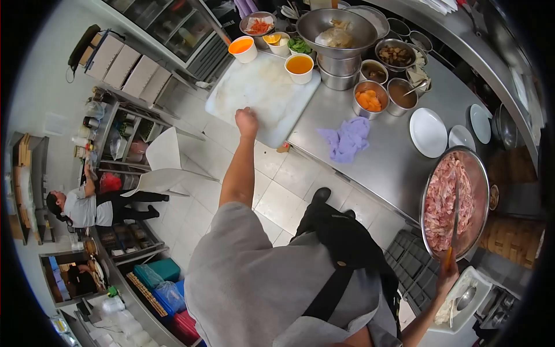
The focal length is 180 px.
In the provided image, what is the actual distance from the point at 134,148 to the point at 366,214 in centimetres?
237.8

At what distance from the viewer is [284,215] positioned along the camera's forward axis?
141.4 cm

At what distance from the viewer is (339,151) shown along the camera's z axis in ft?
1.799

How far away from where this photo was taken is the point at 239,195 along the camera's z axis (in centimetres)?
38.6

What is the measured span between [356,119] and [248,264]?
1.778ft

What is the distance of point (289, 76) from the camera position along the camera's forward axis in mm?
617

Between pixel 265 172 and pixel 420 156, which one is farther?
pixel 265 172

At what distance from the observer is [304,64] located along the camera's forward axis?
516 mm

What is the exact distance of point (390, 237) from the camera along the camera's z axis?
1.183 meters

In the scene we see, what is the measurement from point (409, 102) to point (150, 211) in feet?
8.091

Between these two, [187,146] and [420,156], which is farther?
[187,146]

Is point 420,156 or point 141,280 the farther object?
point 141,280

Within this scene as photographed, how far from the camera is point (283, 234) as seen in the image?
1.389 meters

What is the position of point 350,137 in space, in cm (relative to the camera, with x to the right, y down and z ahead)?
(22.7, -9.7, 52.6)

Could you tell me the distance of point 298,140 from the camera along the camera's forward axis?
0.619 m

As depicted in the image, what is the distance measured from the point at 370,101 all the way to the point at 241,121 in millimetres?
446

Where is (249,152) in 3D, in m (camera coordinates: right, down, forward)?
(-0.083, -0.044, 0.493)

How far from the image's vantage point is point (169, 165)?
1162mm

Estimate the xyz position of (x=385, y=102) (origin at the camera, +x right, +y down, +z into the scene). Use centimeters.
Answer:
(35.7, -22.4, 49.5)

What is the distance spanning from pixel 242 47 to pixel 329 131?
53.6cm

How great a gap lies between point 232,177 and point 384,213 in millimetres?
1248
